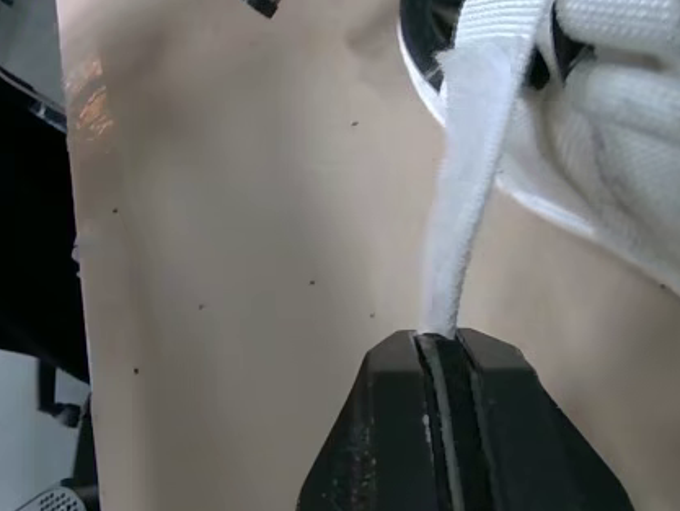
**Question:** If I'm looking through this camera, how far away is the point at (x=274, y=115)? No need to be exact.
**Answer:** 214 mm

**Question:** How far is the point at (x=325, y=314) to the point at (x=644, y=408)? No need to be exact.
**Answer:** 83 mm

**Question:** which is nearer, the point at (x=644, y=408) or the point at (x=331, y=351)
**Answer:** the point at (x=644, y=408)

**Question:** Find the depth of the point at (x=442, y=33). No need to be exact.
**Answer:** 139 mm

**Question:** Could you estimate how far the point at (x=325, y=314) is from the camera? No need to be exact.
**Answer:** 169 mm

